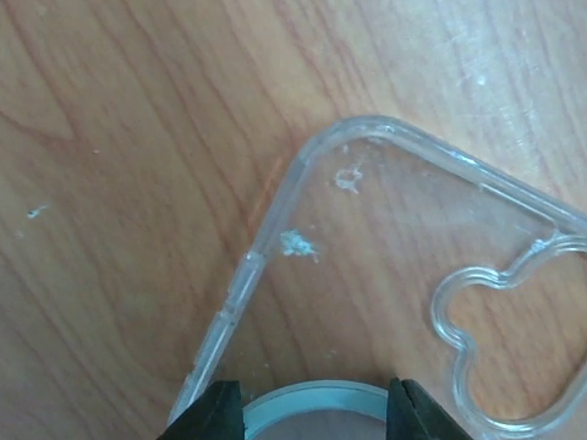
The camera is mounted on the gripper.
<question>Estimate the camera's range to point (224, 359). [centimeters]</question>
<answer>9.7 centimeters or so.</answer>
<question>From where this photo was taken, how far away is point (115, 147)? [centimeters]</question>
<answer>Around 8.9 centimeters.</answer>
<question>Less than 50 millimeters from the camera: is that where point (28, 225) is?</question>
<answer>no</answer>
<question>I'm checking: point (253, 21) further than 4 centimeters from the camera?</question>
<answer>yes</answer>
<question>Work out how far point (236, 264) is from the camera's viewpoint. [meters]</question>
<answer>Point (236, 264) sits about 0.094 meters away.</answer>
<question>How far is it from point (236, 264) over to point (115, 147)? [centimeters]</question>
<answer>3.1 centimeters</answer>
